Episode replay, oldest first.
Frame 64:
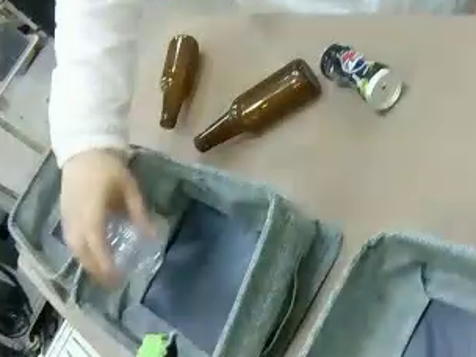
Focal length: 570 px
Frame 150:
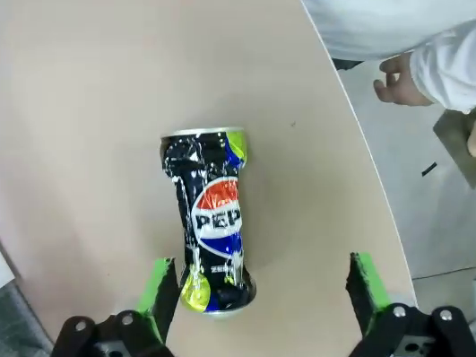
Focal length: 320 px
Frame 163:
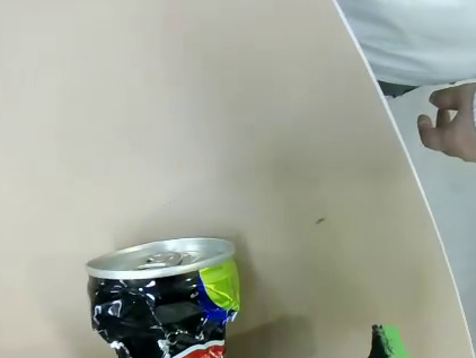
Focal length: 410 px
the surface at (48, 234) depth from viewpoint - 16 centimeters
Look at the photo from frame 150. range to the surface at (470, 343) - 7 centimeters
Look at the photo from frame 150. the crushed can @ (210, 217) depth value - 18 centimeters
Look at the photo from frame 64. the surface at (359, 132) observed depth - 65 centimeters
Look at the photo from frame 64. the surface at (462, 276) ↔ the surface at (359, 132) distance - 25 centimeters
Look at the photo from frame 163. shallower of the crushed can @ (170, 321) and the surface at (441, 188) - the crushed can @ (170, 321)
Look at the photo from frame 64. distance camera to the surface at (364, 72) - 63 centimeters
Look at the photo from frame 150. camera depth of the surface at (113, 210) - 22 centimeters
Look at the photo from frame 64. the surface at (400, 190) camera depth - 57 centimeters
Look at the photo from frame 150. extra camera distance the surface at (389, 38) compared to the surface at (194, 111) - 7 centimeters
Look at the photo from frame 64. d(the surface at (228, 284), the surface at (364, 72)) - 29 centimeters
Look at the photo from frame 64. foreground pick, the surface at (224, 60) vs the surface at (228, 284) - the surface at (228, 284)
